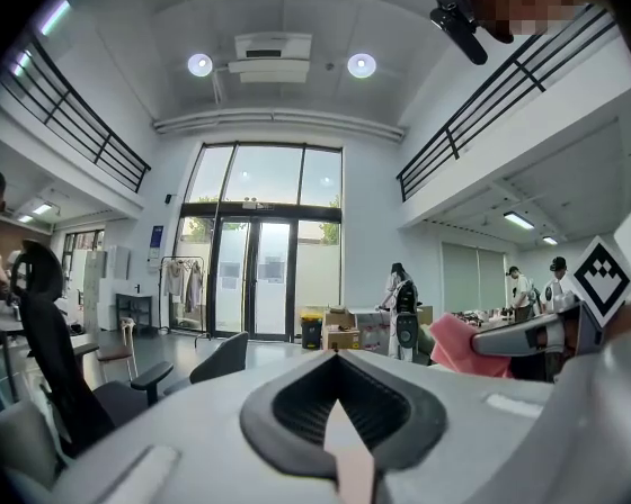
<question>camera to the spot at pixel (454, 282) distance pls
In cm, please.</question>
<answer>309.9 cm</answer>
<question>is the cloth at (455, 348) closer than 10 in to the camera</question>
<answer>Yep</answer>
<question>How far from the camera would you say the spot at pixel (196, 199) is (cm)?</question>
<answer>328.0 cm</answer>
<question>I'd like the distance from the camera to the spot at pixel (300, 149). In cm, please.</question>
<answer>367.3 cm</answer>
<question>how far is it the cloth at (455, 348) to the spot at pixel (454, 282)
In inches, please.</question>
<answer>166.8 in</answer>
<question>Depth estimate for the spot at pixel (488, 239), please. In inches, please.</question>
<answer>133.7 in</answer>
